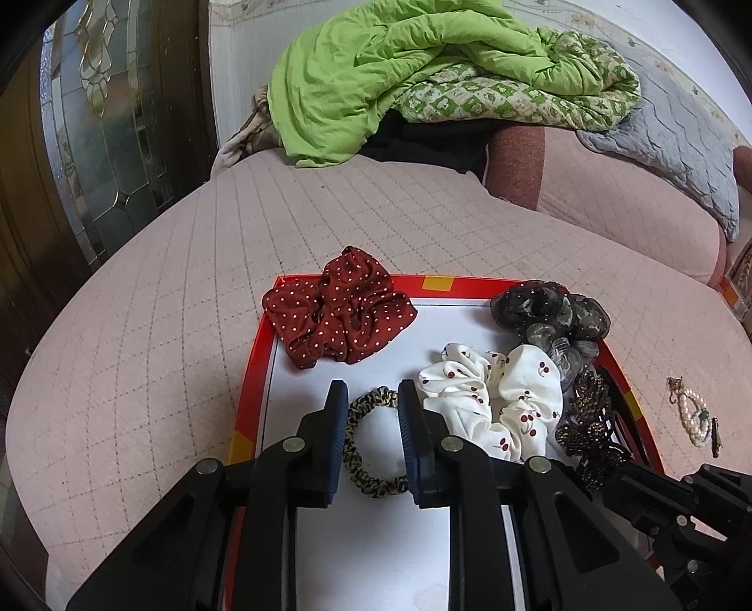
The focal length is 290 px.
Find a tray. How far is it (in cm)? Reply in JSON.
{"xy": [248, 381], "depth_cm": 14.9}
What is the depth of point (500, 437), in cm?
12.1
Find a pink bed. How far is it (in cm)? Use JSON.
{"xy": [164, 329], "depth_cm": 20.6}
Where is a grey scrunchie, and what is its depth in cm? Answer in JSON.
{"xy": [550, 315], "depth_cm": 17.7}
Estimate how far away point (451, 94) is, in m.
0.41
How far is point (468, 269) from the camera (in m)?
0.29
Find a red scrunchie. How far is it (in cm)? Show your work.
Pixel: (339, 315)
Opposite edges: (283, 342), (393, 282)
Size in pixels = √((393 - 283)² + (342 - 282)²) = 125 px
Physical size ≈ 8.3 cm
Distance = focal length · physical size / size in pixels = 290 · 8.3 / 125 = 19.3 cm
